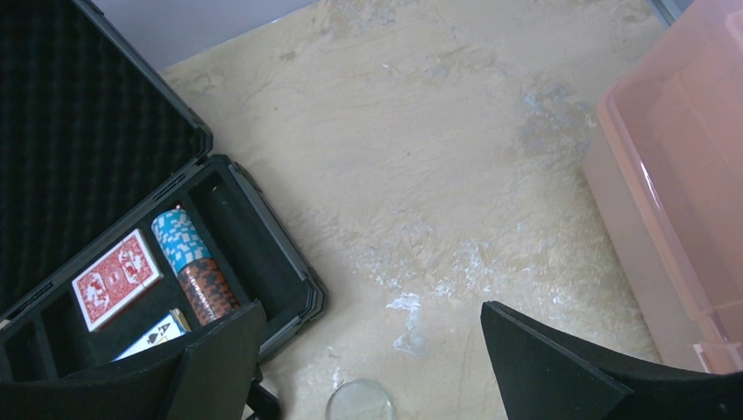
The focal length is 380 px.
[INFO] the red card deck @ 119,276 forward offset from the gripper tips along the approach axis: 6 in
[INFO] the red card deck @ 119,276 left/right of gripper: left
